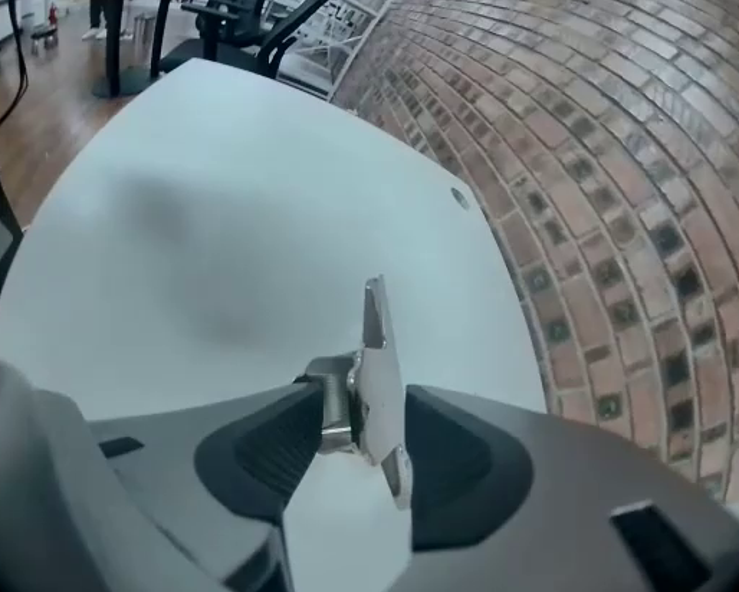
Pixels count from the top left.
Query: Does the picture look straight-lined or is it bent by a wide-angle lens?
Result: Bent by a wide-angle lens
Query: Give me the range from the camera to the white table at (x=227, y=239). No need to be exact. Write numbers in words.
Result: Thirteen centimetres.
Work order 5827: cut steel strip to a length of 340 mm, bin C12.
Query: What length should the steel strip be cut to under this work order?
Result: The steel strip should be cut to 340 mm.
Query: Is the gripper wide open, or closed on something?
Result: Closed on a metal object
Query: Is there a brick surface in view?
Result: Yes, on the right
